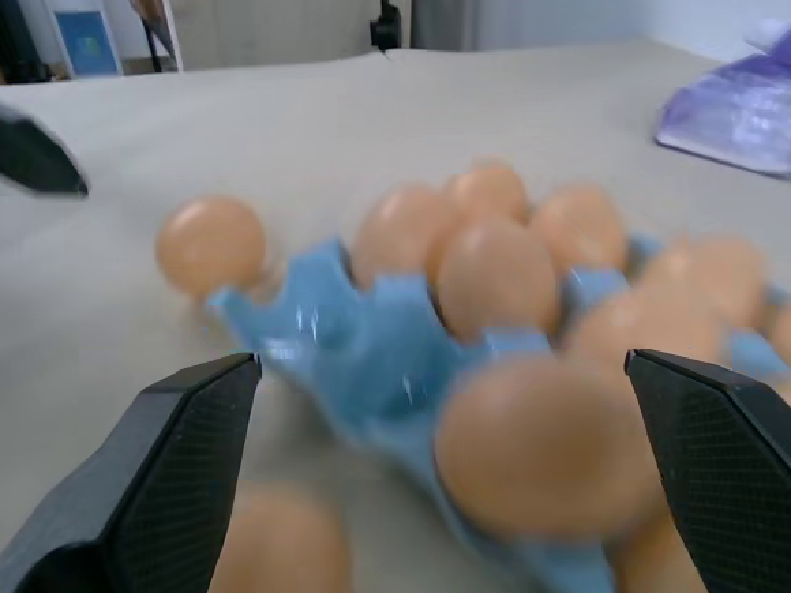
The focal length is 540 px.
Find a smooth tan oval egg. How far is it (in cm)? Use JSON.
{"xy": [210, 248], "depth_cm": 22.0}
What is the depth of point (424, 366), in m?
0.170
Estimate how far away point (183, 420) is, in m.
0.070
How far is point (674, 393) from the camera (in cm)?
8.7
